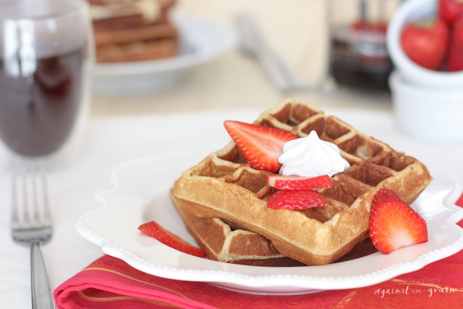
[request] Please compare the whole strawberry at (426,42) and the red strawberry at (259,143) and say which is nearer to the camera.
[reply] the red strawberry
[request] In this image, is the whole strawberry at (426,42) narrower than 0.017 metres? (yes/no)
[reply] no
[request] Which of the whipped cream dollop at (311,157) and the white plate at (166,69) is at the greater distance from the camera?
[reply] the white plate
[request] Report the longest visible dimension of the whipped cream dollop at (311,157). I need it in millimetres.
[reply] 35 millimetres
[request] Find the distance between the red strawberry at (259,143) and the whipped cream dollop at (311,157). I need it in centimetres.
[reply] 3.2 centimetres
